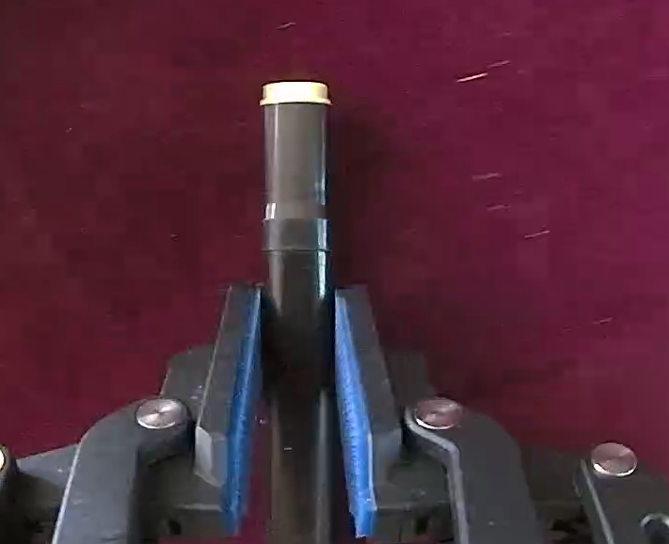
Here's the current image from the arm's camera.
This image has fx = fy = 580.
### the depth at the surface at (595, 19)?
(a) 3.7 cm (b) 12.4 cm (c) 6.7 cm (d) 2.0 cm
(b) 12.4 cm

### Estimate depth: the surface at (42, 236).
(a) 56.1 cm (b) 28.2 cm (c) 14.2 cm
(c) 14.2 cm

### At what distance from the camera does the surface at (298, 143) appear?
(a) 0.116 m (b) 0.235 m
(a) 0.116 m

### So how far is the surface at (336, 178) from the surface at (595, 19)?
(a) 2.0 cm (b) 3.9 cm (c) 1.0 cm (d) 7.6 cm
(d) 7.6 cm

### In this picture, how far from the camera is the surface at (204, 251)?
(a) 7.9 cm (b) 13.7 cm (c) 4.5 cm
(b) 13.7 cm

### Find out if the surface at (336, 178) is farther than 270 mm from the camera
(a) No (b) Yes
(a) No

